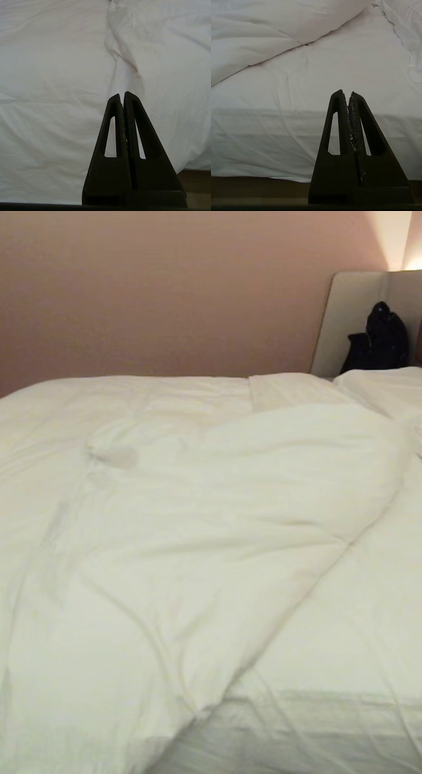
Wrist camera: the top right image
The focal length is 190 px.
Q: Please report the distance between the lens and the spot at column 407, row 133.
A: Close to 40.0 centimetres.
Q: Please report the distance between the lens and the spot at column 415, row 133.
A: Close to 39.8 centimetres.
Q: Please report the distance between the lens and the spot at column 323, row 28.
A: Close to 63.6 centimetres.
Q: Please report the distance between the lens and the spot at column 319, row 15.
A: Close to 60.7 centimetres.
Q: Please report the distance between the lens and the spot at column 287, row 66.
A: Close to 53.1 centimetres.
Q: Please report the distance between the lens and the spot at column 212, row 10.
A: Close to 52.3 centimetres.
